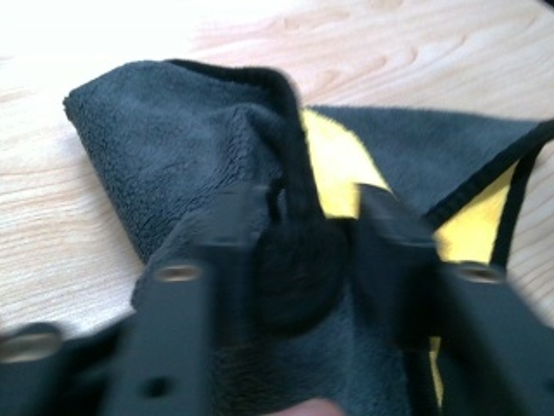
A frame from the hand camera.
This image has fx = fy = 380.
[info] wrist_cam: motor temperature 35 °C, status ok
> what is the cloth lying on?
a light wood-grain surface
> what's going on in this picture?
a gripper is over a crumpled two-tone cloth with dark edging, lying on a pale wood-grain surface.
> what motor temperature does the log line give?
the log gives a motor temperature of 35 °c.
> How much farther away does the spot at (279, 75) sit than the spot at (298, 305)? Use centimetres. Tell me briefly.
Approximately 8.7 cm.
